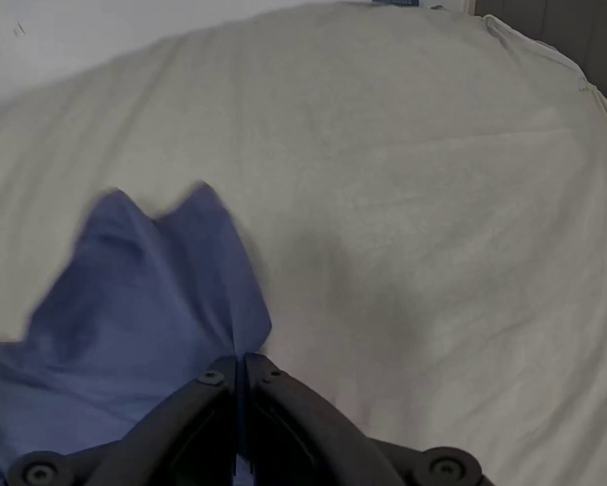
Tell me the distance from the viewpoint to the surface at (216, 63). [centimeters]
37.9 cm
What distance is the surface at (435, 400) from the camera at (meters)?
0.133 m
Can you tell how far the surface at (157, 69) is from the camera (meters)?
0.413 m
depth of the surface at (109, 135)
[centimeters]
28.2 cm
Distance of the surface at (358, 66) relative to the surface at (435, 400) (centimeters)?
38.0 cm
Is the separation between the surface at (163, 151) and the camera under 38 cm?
Yes
